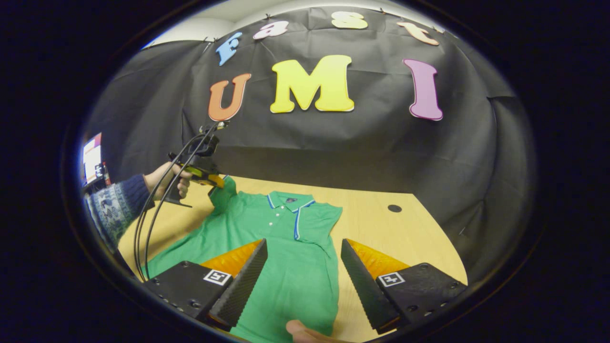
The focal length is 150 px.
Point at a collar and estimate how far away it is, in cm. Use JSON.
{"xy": [276, 196], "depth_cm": 53.8}
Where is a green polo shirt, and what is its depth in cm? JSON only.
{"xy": [282, 217], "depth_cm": 43.3}
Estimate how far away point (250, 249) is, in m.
0.12
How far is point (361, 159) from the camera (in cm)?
55.9
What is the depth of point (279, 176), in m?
0.68
